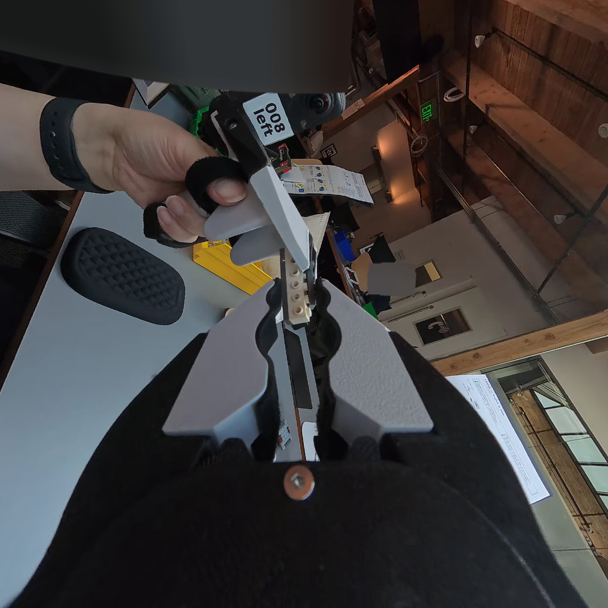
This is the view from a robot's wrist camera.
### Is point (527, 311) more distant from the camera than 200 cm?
yes

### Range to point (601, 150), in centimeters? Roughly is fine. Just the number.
263

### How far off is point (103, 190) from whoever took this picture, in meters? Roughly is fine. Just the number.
0.21

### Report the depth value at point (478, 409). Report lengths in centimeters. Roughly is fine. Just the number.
65

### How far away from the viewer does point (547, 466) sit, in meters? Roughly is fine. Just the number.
3.37

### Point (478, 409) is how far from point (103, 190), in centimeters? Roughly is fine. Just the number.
83

